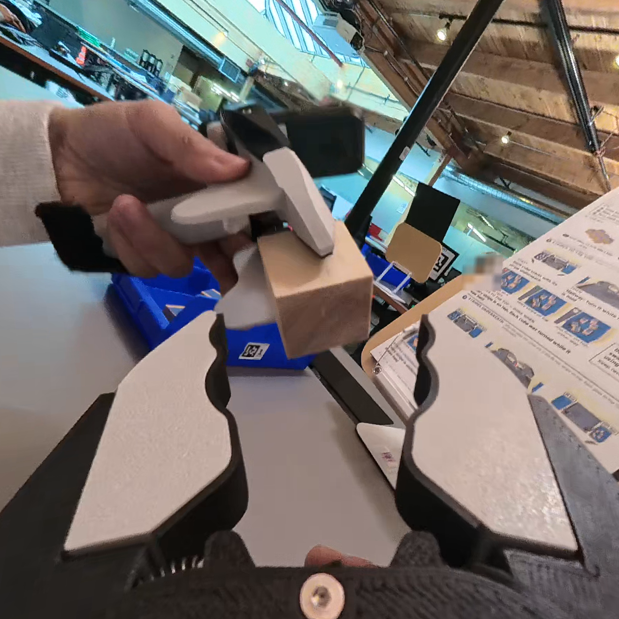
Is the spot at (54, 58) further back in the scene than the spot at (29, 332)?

Yes

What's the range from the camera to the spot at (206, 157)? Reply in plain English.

The camera is 178 mm from the spot at (206, 157).

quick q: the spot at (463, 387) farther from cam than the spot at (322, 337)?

No

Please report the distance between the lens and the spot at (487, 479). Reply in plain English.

The depth is 67 mm.

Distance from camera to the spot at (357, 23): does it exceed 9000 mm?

No

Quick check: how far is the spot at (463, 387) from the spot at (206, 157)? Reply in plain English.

Just about 149 mm.

